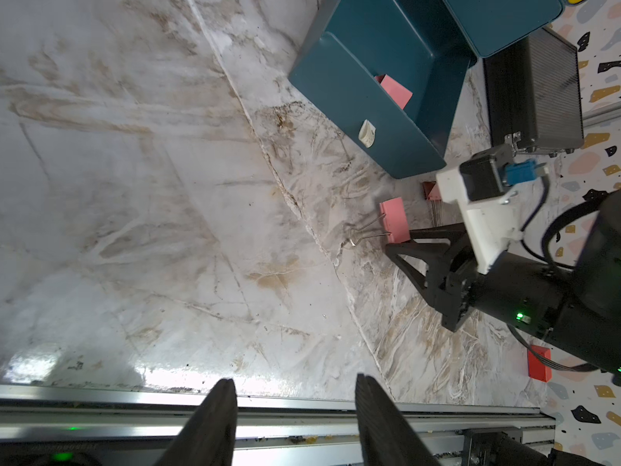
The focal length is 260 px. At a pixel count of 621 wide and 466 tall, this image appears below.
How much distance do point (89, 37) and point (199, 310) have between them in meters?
0.20

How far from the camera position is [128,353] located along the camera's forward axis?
180 millimetres

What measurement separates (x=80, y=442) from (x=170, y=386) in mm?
58

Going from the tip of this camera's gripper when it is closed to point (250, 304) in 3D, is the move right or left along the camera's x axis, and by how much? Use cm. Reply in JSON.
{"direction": "left", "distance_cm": 5.0}

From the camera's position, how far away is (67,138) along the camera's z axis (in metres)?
0.17

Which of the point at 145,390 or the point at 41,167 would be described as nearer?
the point at 41,167

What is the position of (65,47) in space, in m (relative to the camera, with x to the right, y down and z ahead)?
(-0.165, -0.116, 0.172)

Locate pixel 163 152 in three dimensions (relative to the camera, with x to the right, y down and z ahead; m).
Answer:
(-0.116, -0.058, 0.201)

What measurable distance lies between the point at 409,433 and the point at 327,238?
224mm

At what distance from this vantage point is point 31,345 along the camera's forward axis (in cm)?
15.2

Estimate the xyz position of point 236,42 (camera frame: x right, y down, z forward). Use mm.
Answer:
(-67, -161, 240)

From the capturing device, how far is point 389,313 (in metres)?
0.33

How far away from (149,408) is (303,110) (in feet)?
0.93

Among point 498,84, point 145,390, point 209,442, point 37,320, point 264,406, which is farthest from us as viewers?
point 498,84

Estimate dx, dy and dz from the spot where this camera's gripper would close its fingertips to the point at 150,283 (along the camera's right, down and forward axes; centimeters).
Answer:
(-11.6, -1.8, 9.7)

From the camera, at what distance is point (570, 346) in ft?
0.66

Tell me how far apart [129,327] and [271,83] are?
0.23m

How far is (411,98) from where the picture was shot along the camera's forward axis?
0.37 metres

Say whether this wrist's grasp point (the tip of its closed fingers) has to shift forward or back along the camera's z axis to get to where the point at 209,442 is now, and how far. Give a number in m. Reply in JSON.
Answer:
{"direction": "back", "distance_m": 0.028}

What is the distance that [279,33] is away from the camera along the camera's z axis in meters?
0.27

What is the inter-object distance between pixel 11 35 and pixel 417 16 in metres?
0.41

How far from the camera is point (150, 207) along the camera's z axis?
0.19m

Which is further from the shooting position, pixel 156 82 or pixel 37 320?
pixel 156 82

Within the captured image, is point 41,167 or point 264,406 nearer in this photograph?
point 41,167

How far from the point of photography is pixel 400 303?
0.35 meters

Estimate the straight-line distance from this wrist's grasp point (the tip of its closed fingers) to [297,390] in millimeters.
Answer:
187

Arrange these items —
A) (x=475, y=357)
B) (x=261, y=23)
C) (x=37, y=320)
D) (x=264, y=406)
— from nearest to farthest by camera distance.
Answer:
(x=37, y=320)
(x=264, y=406)
(x=261, y=23)
(x=475, y=357)
